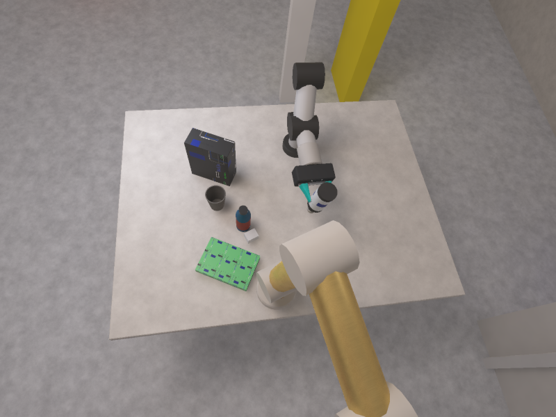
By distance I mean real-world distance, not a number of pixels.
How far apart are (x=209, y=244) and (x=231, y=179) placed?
264 mm

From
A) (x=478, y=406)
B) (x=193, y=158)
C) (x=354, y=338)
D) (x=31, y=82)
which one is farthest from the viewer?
(x=31, y=82)

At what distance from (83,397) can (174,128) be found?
1285 millimetres

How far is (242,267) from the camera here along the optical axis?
3.775 feet

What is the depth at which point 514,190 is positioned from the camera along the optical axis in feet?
7.466

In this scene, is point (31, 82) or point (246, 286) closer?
point (246, 286)

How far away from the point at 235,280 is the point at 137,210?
1.453ft

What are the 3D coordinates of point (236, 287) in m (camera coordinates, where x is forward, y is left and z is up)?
(1.138, 0.137, -0.261)

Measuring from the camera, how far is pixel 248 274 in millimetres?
1142

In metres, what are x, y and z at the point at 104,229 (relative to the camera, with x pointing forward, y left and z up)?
(1.916, 0.967, -0.118)

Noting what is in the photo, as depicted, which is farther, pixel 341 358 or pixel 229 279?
pixel 229 279

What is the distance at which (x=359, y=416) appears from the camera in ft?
1.845

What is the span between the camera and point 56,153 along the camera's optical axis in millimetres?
2098

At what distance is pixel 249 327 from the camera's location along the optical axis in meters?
1.757

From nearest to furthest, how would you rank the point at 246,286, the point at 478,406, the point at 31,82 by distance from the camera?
the point at 246,286, the point at 478,406, the point at 31,82

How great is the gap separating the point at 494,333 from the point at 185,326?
1.562 m

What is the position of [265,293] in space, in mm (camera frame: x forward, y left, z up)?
(1032, 39, -256)

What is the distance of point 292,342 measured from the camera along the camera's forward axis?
174.3 cm

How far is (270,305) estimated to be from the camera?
1093 mm

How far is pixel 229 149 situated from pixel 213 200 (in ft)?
0.733

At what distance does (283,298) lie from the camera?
43.55 inches

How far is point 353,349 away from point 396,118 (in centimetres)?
121.8
